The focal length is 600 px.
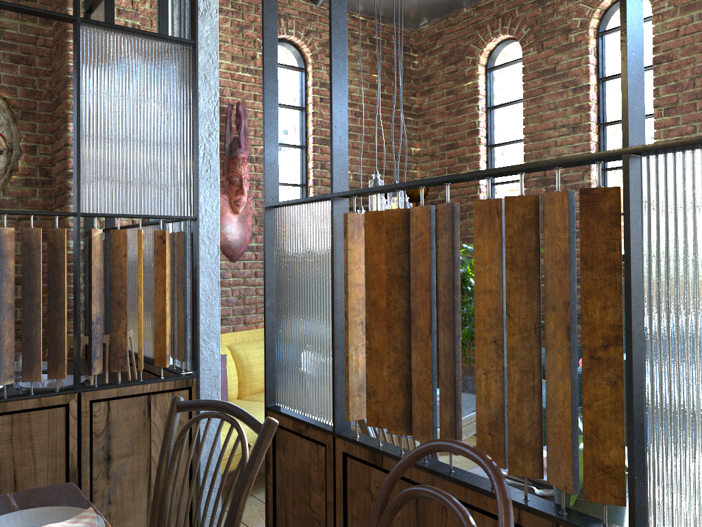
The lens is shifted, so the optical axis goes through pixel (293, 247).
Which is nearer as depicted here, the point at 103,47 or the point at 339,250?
the point at 339,250

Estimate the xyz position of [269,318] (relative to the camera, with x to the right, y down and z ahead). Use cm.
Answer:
(-7, 21, 179)

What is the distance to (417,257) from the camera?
129 cm

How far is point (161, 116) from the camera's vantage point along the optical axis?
223 cm

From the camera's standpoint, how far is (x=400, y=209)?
134 cm

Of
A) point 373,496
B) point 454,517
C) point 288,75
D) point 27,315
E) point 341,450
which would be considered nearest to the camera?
point 454,517

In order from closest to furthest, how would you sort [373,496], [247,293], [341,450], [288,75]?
[373,496] < [341,450] < [247,293] < [288,75]

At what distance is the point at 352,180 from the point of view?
5012 mm

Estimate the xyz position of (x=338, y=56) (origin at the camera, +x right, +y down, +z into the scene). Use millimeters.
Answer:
(112, -484, 1528)

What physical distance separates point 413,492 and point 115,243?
1385 mm

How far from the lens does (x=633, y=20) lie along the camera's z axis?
0.92 m

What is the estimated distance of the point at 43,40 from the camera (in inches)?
144

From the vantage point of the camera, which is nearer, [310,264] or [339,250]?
[339,250]

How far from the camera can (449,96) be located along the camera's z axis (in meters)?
5.12

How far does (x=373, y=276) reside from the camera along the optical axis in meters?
1.40

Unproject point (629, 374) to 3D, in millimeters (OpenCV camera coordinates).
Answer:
(504, 189, 905)

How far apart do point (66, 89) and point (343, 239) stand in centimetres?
250

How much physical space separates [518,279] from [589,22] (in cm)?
376

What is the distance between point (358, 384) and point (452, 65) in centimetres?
424

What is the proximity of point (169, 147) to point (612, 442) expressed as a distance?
68.9 inches

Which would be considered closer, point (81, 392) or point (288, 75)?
point (81, 392)

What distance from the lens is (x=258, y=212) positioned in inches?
177

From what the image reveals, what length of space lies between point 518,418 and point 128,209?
153 centimetres
